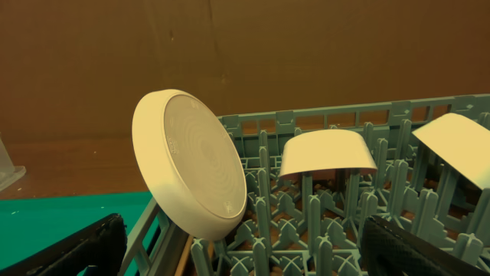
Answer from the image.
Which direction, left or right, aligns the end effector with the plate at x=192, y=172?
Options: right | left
left
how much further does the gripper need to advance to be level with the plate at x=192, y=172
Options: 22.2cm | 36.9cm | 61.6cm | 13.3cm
13.3cm
